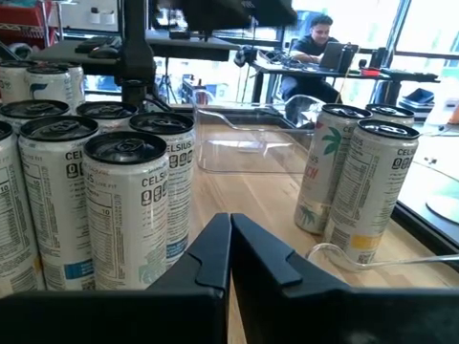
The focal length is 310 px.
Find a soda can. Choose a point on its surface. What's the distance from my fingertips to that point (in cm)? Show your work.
Where the fingertips would meet: pixel (235, 224), depth ≈ 10.9 cm
Soda can: pixel (383, 139), depth ≈ 27.7 cm
Ahead = object depth - fingertip depth = 27.7 - 10.9 = 16.8 cm
Right of the fingertips ≈ 15.0 cm
Down from the fingertips ≈ -4.7 cm
Distance = √(ahead² + right² + down²) = √(16.8² + 15.0² + (-4.7)²) = 23.0 cm
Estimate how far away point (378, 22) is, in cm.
367.6
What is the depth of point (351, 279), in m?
0.328
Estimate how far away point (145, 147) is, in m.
0.204
